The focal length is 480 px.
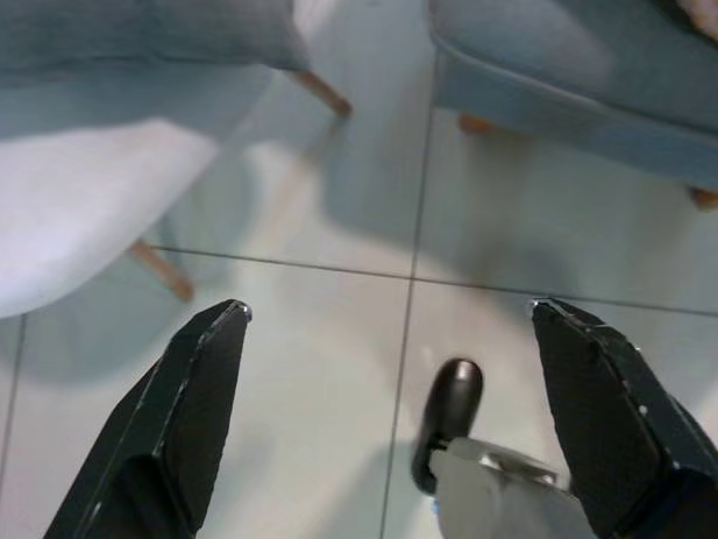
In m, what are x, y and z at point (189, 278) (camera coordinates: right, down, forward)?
(-0.262, 0.014, 0.734)

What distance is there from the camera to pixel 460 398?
25.92 inches

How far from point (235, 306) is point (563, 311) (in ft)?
0.241

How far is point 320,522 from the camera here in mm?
685

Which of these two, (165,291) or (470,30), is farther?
(165,291)

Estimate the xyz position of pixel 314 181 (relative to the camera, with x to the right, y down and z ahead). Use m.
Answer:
(-0.067, -0.135, 0.727)

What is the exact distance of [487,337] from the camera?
2.261 feet

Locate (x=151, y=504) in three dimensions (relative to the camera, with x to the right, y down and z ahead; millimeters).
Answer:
(-31, 35, 70)

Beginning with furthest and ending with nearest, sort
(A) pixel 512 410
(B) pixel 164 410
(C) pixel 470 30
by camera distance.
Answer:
1. (A) pixel 512 410
2. (C) pixel 470 30
3. (B) pixel 164 410

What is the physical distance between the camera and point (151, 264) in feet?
2.011

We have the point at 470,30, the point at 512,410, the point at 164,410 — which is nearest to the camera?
the point at 164,410

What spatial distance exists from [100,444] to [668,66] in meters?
0.396

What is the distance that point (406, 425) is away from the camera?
684mm

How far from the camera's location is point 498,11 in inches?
13.26

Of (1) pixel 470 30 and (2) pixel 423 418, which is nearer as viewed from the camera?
(1) pixel 470 30

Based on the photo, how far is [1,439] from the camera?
76.8 centimetres

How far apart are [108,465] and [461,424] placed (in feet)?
2.108

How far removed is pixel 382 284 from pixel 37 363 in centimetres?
58.5

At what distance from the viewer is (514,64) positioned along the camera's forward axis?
0.350 metres

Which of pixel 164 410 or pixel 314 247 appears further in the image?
pixel 314 247

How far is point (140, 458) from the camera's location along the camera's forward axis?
0.216ft

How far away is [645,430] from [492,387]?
64.7cm

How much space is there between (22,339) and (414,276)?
65.6 centimetres
